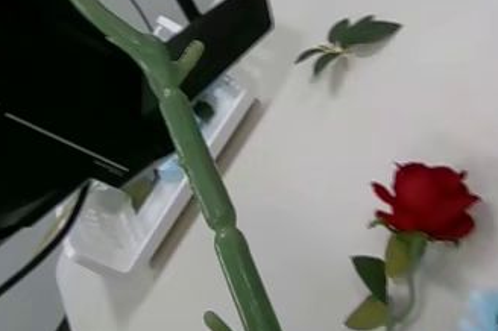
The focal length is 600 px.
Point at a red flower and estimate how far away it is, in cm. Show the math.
Position in the image: (436, 204)
Endpoints: (375, 193), (468, 208)
Size in pixels = sqrt((468 - 375)^2 + (208 - 193)^2) = 94 px
Real size ≈ 8.0 cm
Depth = focal length * real size / size in pixels = 600 * 8.0 / 94 = 51.1 cm
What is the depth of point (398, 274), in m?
0.555
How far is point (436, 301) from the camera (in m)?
0.514
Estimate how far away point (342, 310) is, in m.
0.588
